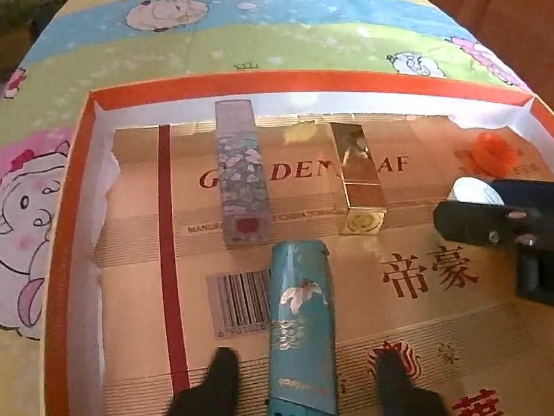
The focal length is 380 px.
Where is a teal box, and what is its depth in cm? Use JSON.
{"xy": [301, 414], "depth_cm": 10.8}
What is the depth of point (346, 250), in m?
0.17
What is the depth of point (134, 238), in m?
0.15
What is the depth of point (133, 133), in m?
0.18
